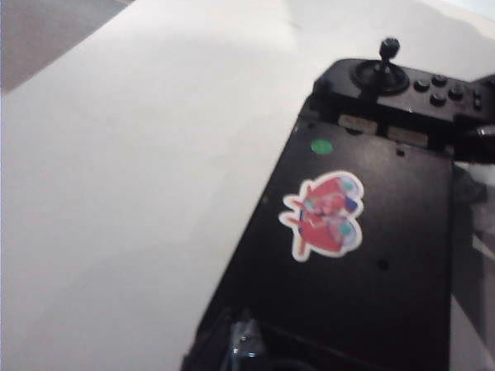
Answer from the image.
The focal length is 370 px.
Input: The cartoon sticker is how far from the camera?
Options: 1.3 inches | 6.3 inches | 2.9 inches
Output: 6.3 inches
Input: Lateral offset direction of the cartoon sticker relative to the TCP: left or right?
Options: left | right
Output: right
